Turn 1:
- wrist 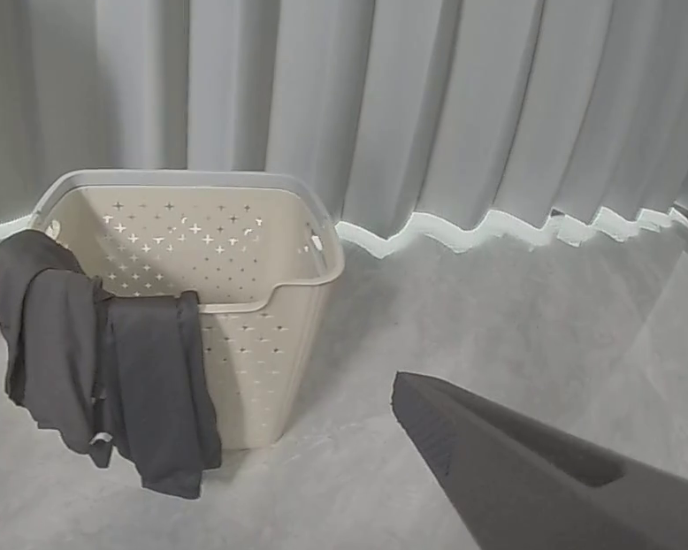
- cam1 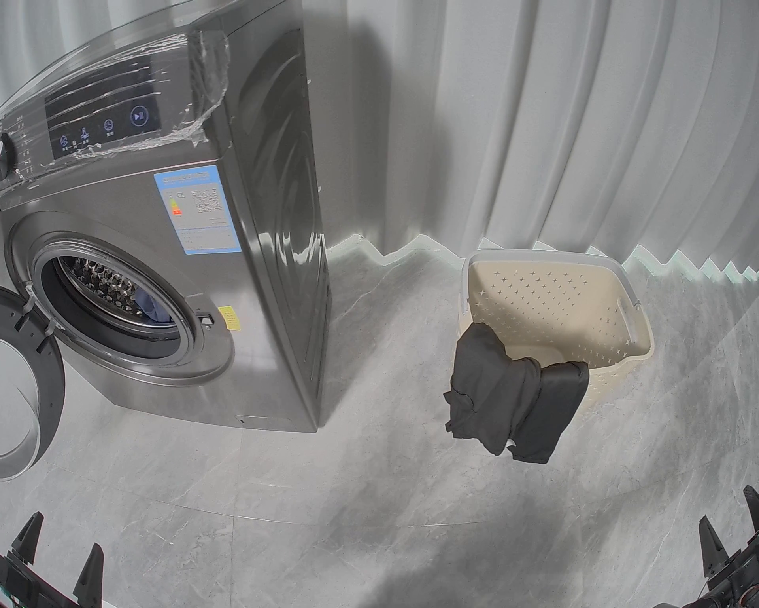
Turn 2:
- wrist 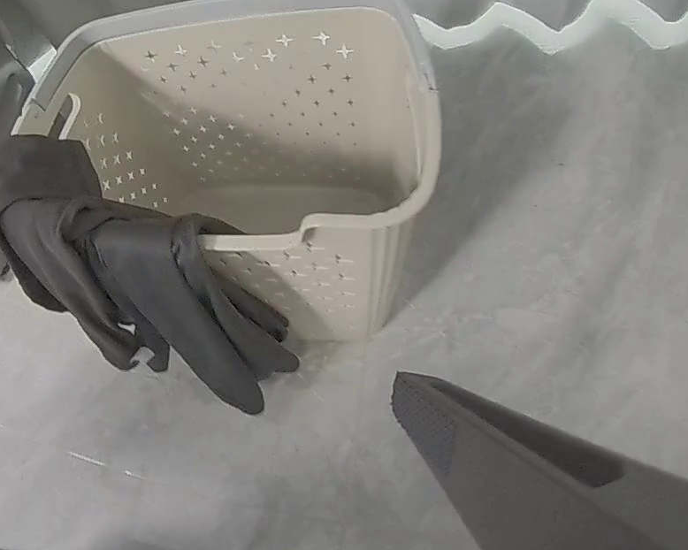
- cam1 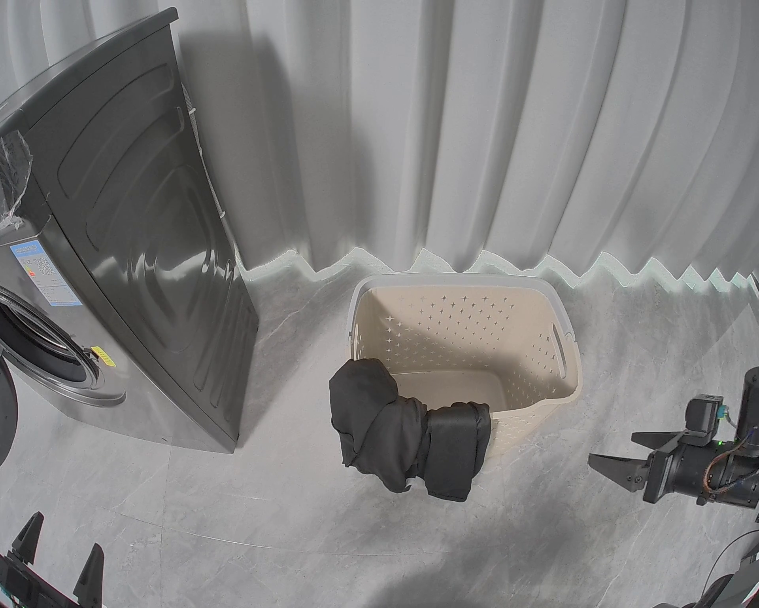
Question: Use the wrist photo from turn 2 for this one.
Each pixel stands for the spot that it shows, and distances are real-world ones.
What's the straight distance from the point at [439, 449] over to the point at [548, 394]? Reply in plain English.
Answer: roughly 54.8 cm

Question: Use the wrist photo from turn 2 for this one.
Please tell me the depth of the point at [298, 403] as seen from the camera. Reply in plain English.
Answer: The point at [298, 403] sits about 60.3 cm away.

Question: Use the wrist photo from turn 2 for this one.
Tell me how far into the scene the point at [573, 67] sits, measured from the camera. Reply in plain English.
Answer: 77.1 cm from the camera.

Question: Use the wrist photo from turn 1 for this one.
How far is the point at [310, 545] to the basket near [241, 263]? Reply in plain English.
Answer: Somewhere around 43.4 cm.

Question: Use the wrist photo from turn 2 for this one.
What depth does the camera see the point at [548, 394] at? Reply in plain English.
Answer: Roughly 59.1 cm from the viewpoint.

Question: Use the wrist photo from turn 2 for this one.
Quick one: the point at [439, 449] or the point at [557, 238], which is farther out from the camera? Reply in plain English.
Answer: That would be the point at [557, 238].

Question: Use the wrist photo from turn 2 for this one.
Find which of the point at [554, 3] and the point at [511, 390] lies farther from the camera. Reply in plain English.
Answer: That would be the point at [554, 3].

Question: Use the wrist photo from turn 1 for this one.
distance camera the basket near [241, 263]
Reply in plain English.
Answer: Depth: 75.8 cm.

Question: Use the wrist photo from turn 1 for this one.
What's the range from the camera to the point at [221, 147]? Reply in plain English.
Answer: 94.3 cm, roughly.

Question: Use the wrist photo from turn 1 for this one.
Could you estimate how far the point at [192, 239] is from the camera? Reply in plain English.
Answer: Roughly 70.9 cm from the viewpoint.

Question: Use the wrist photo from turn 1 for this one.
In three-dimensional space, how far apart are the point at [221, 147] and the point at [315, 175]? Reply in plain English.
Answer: Around 22.7 cm.

